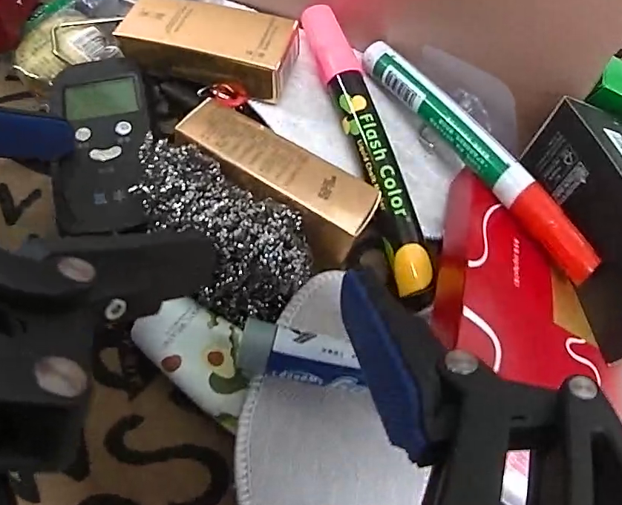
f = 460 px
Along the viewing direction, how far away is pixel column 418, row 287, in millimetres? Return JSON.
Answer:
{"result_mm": 159}
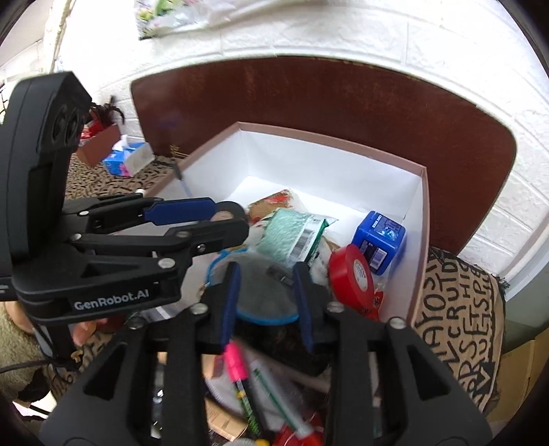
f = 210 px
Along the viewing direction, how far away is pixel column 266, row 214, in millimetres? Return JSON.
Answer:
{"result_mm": 309}
